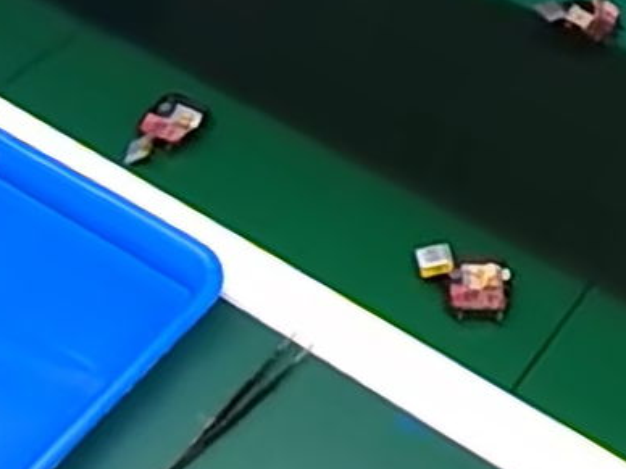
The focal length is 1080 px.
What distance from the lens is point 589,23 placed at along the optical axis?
30.26 inches

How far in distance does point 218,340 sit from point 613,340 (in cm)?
22.2

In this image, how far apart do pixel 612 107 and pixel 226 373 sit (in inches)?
36.28

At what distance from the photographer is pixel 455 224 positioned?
2.492 feet

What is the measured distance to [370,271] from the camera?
639mm

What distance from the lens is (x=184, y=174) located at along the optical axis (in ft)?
2.216

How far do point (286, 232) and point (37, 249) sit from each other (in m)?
0.147

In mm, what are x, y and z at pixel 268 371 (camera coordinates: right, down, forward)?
(-24, 73, 572)

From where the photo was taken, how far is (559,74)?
4.597ft

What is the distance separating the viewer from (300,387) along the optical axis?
576mm

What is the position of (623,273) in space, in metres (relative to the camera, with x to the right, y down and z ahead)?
(0.382, 0.048, 1.335)

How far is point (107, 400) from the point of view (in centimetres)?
54.0

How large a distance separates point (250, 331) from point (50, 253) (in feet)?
0.416

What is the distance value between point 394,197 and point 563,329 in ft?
0.664

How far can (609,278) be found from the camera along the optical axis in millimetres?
1371

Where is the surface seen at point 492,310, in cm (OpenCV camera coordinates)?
(10.0, 4.3, 60.4)

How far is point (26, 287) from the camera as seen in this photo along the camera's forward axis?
60.4 centimetres
